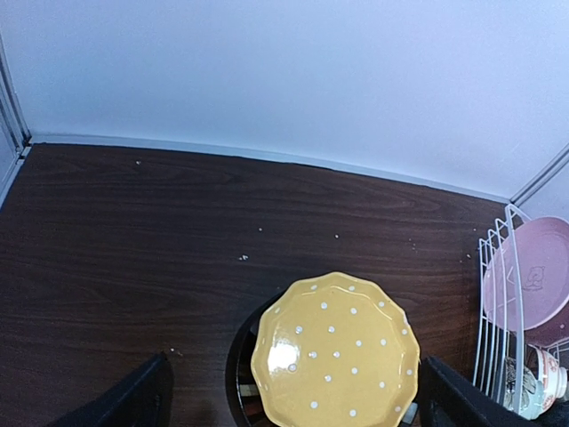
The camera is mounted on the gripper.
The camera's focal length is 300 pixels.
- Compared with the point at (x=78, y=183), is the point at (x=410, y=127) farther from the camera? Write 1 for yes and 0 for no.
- 1
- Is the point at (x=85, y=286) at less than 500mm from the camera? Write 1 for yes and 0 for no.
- 1
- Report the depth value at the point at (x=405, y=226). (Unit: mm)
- 481mm.
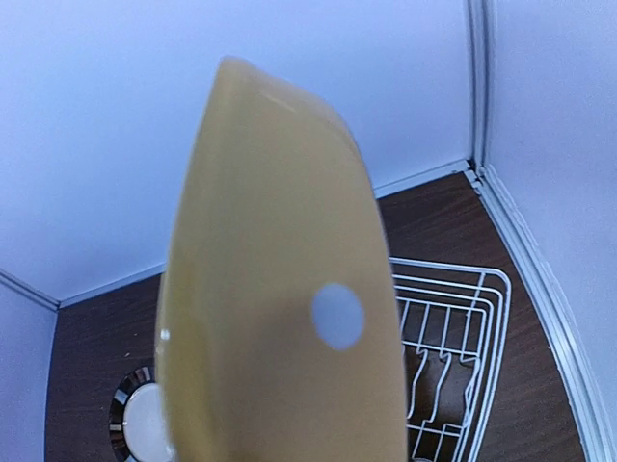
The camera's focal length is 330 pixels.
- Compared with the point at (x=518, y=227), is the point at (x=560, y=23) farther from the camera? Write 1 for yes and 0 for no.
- 0
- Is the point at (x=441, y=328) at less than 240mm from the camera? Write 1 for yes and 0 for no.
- 0
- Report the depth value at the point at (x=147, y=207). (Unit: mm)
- 550mm.
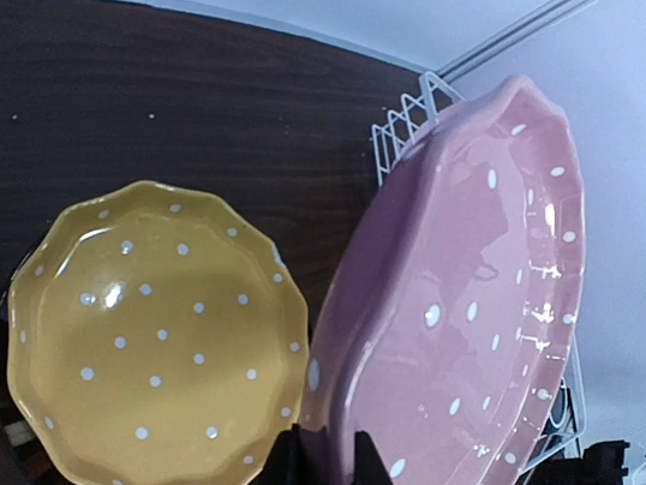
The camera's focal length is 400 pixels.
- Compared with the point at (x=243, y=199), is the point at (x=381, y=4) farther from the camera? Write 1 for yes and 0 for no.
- 1
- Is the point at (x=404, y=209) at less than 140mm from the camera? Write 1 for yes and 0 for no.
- 1
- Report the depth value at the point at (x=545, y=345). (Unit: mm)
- 191mm.
